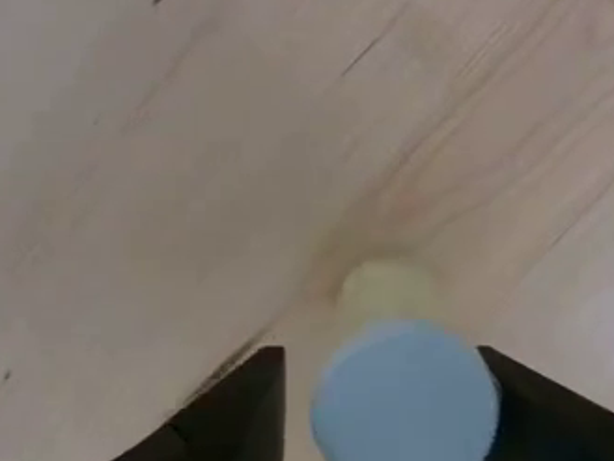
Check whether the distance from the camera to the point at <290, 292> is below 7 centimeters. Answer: no
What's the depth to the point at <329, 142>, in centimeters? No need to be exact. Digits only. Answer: 14
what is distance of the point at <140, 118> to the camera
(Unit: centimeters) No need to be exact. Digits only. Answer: 13
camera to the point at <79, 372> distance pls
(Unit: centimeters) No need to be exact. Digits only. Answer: 14
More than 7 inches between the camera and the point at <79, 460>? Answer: no
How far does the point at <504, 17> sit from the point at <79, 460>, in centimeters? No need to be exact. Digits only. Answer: 14
